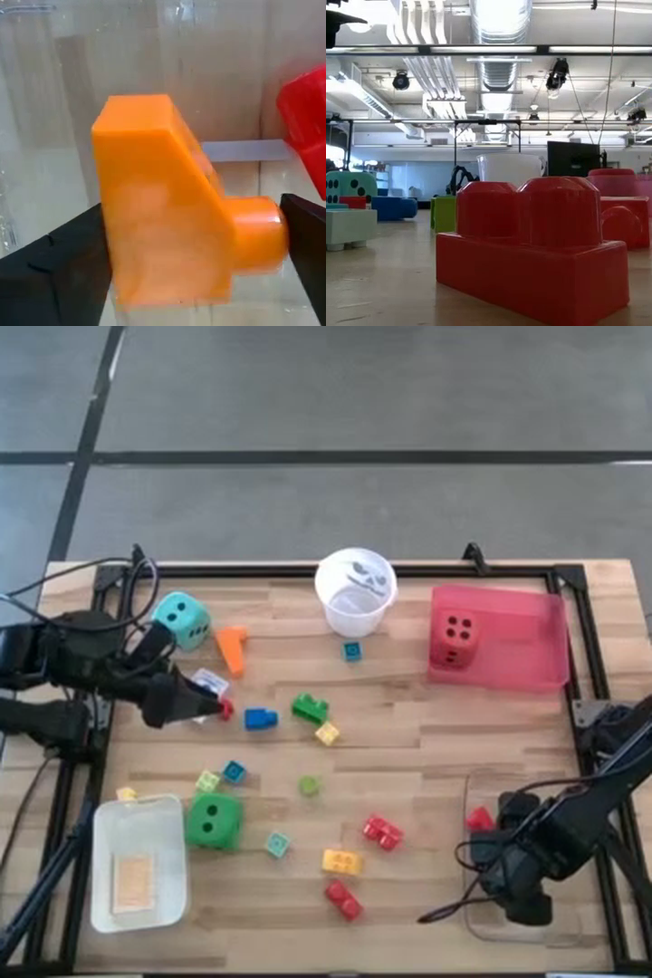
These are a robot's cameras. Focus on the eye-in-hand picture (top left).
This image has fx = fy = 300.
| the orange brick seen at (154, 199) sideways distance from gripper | left 1.7 centimeters |
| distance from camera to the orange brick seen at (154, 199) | 7.8 centimeters |
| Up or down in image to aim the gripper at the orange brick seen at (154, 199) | up |
